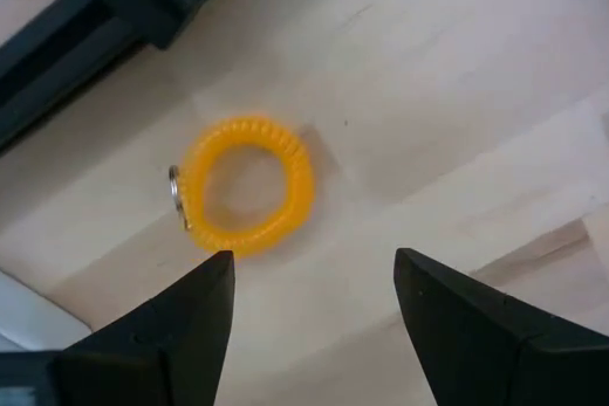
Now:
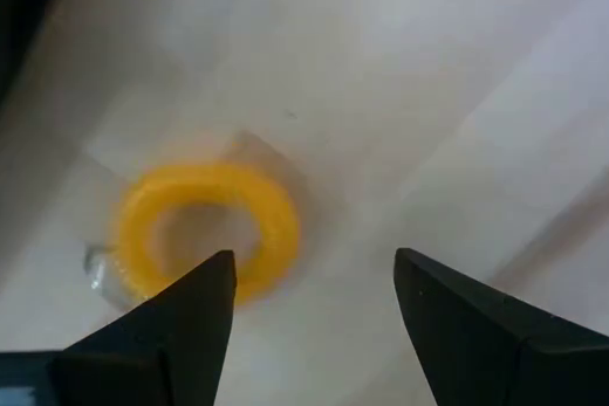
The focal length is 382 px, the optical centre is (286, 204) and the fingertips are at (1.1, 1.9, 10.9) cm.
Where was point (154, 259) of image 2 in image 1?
[205, 196]
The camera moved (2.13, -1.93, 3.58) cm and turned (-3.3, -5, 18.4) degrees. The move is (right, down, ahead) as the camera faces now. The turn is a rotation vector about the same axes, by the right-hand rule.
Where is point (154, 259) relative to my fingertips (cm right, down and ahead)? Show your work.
In image 1: (205, 196)
Lens distortion: small
With the camera's turn undone = (205, 196) rotated by (3.3, 5, -18.4) degrees = (237, 195)
Shift in x = 237 - 154 = 83 px
Pixels from centre = 237 - 286 = -49 px
Depth = (focal length · move right - pixels from centre · move ahead) / shift = (382 · 2.13 - (-49) · 3.58) / 83 = (813.66 - (-175.42)) / 83 = 989.08 / 83 = 11.9 cm
Right of the camera = (x - centre x) · depth / focal length = (154 - 286) · 11.9 / 382 = -4.1 cm
Down from the camera = (y - centre y) · depth / focal length = (259 - 204) · 11.9 / 382 = 1.7 cm
From the fingertips = (right, down, depth) - fingertips = (-4.1, 1.7, 11.9) - (1.1, 1.9, 10.9) = (-5.2, -0.2, 1.0) cm
Between the fingers? no
